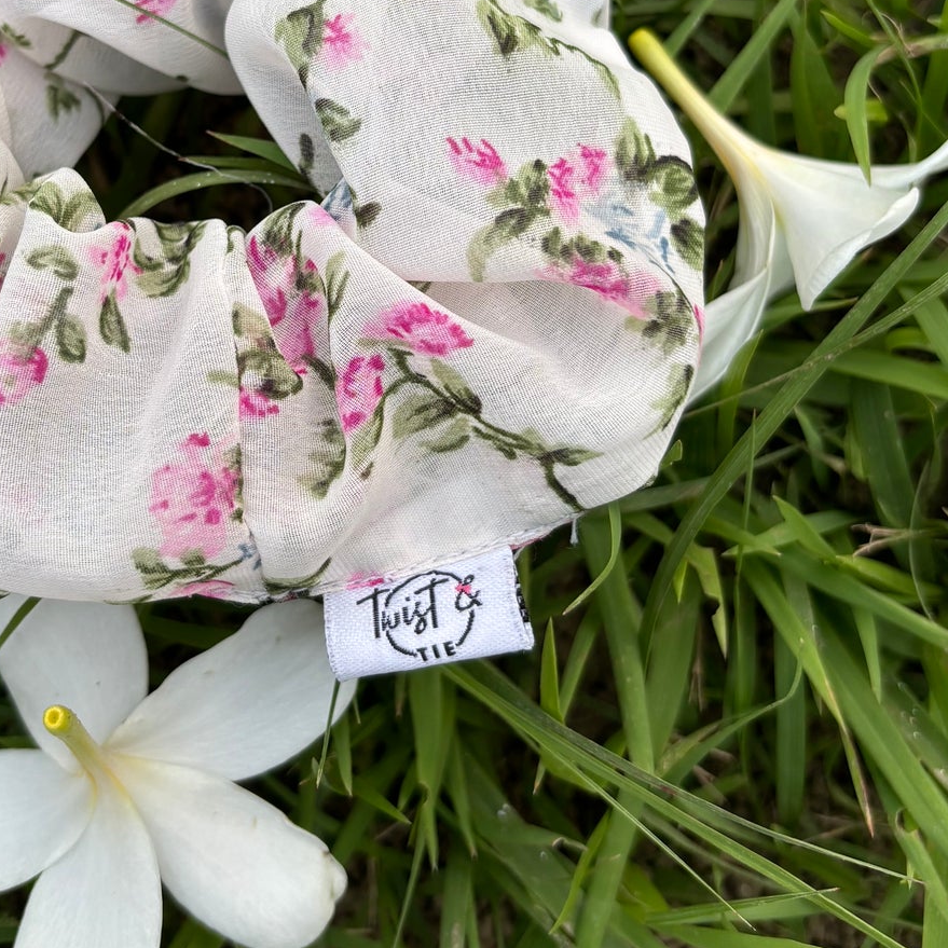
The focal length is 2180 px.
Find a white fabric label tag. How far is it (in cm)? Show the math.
Pixel: (426, 618)
Edges: (325, 639), (520, 596)
Span in pixels = √((520 - 325)² + (639 - 596)²) = 200 px
Real span ≈ 2.4 cm
Distance from the camera = focal length · real span / span in pixels = 2180 · 2.4 / 200 = 26.2 cm
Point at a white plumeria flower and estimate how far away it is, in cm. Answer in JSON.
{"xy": [125, 811], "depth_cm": 27.9}
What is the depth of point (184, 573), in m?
0.263
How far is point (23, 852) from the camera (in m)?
0.279
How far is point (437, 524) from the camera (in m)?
0.267
